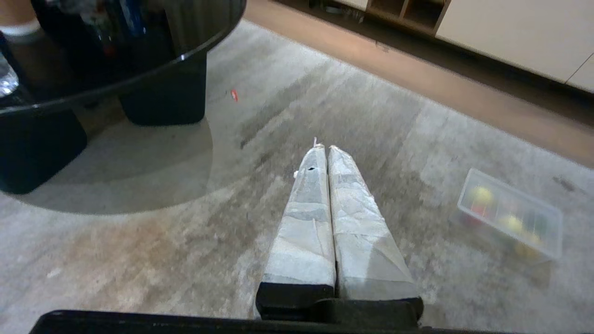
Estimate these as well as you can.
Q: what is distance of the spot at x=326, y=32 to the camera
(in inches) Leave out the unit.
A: 61
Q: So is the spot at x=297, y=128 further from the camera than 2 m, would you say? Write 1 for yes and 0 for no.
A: 0
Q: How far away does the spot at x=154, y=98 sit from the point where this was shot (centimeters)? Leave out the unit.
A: 90
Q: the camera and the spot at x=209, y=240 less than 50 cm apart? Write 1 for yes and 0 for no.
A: 0
